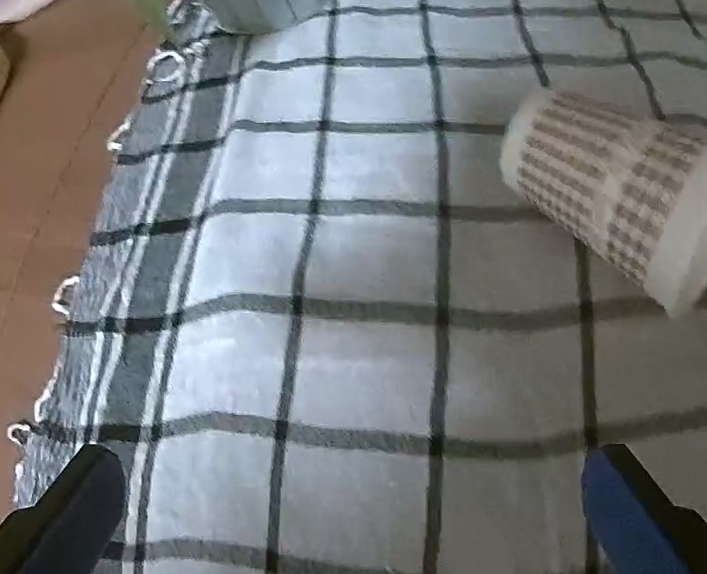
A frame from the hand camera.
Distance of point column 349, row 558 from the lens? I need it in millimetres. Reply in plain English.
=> Around 194 millimetres.
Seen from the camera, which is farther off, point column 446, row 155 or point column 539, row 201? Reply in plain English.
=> Point column 446, row 155 is the farther one.
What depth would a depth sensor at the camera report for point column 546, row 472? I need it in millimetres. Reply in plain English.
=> It's 191 millimetres away.
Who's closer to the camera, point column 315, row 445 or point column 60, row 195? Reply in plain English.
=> Point column 315, row 445 is nearer the lens.
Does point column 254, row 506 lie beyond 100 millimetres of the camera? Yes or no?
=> Yes
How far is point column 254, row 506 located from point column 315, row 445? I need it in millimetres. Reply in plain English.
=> They're about 36 millimetres apart.
